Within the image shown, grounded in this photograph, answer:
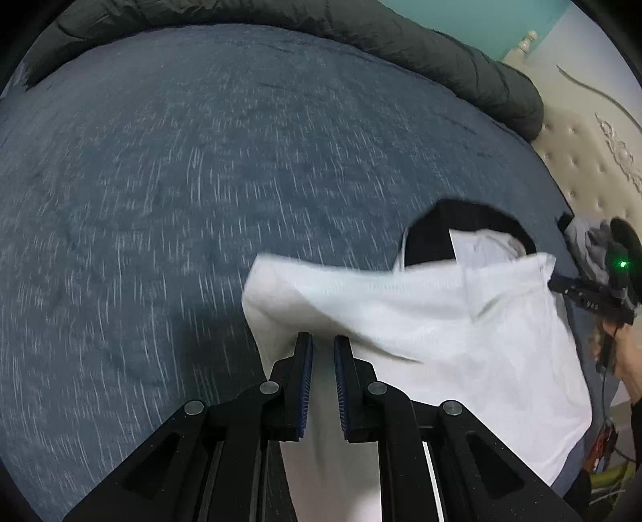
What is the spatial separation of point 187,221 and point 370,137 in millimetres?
197

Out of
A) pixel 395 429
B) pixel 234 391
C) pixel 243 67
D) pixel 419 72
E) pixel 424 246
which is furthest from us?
pixel 419 72

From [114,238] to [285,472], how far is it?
0.521ft

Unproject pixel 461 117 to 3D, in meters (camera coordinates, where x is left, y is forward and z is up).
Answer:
(-0.337, 0.432, 0.373)

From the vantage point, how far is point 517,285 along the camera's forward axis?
0.20 meters

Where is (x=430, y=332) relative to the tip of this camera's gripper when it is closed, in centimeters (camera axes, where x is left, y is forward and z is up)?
(-7.5, 2.2, -0.5)

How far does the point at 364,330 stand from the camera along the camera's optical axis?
0.13m

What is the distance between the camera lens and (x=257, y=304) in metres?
0.12

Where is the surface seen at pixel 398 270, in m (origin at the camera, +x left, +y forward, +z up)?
(-0.054, 0.163, 0.003)

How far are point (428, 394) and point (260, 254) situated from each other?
0.452 feet

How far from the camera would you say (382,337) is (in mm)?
138

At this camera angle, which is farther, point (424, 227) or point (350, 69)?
point (350, 69)

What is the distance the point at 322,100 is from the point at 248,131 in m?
0.12

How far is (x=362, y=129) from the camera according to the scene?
0.749 ft

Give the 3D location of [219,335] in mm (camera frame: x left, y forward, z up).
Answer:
(48, 110, -29)

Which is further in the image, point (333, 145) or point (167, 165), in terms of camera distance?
point (333, 145)

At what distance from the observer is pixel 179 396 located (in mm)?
92

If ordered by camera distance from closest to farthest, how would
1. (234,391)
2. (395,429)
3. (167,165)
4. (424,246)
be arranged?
(395,429)
(234,391)
(167,165)
(424,246)

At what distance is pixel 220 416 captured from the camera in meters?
0.06

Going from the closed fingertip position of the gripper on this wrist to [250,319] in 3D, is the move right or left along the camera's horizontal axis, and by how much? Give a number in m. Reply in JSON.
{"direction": "left", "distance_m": 0.034}

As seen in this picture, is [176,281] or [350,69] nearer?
[176,281]

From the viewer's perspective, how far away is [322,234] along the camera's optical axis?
15.3 centimetres

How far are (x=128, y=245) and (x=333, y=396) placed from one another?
14.0 centimetres

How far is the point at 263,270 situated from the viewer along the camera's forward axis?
124mm

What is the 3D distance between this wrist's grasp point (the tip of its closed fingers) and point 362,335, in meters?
0.02

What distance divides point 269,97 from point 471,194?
10.27 inches

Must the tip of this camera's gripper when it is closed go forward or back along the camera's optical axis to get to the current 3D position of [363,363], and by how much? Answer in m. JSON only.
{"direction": "back", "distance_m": 0.036}
